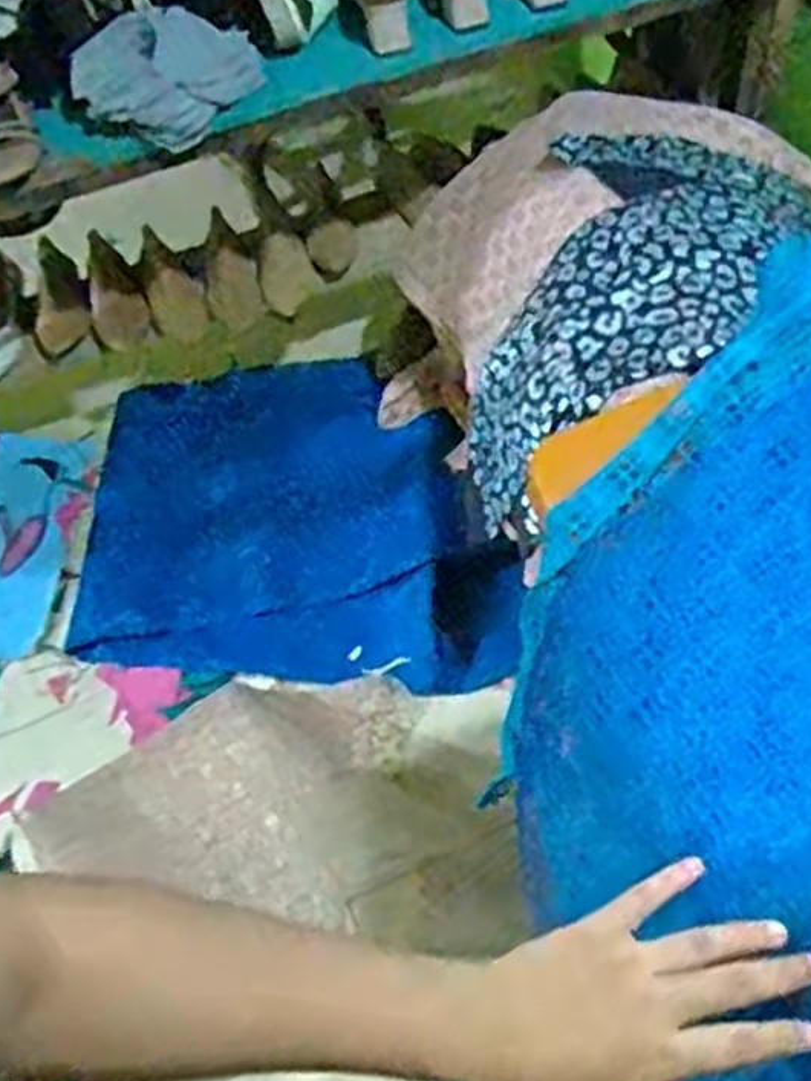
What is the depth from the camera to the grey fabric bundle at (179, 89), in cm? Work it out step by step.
Edge pixels: (68, 79), (265, 79)
Physical span across the line of sight ≈ 21.9 cm
Apparent span = 265 - 68 = 197 px
Focal length ≈ 1050 px
Depth = focal length × physical span / apparent span = 1050 × 21.9 / 197 = 116.7 cm
